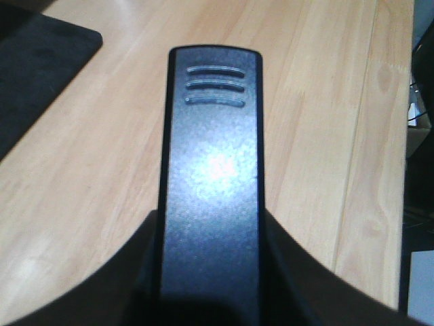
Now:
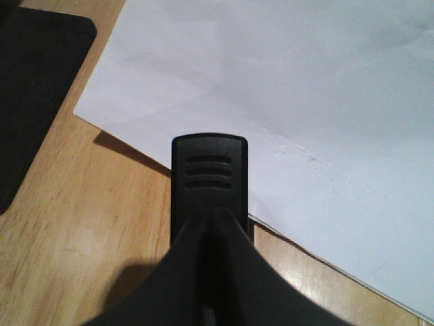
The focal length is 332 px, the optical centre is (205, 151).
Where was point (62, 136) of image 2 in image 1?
[56, 117]
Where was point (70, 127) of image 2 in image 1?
[63, 113]
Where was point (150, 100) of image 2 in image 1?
[137, 101]
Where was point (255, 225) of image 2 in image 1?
hidden
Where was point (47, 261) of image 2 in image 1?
[20, 216]
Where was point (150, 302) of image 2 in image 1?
on the gripper
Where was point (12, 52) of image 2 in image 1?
[28, 47]
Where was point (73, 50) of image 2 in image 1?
[80, 53]
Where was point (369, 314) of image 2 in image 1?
hidden
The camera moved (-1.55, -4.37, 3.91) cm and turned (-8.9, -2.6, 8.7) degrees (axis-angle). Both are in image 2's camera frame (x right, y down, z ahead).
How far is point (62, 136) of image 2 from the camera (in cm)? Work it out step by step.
In image 1: (56, 117)
Lens distortion: small
Corrected for the turn = (56, 117) rotated by (8.9, 2.6, -8.7) degrees = (63, 87)
Disparity in y = 87 - 136 = -49 px
Pixels from centre = 87 - 151 = -64 px
Depth = (focal length * move down - pixels from centre * move ahead) / disparity = (332 * (-4.37) - (-64) * 3.91) / (-49) = (-1450.84 - (-250.24)) / (-49) = -1200.6 / (-49) = 24.5 cm
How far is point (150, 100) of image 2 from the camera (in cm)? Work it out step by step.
In image 1: (137, 101)
Lens distortion: small
Corrected for the turn = (137, 101) rotated by (8.9, 2.6, -8.7) degrees = (140, 58)
Disparity in y = 58 - 100 = -42 px
Pixels from centre = 58 - 151 = -93 px
Depth = (focal length * move down - pixels from centre * move ahead) / disparity = (332 * (-4.37) - (-93) * 3.91) / (-42) = (-1450.84 - (-363.63)) / (-42) = -1087.21 / (-42) = 25.9 cm
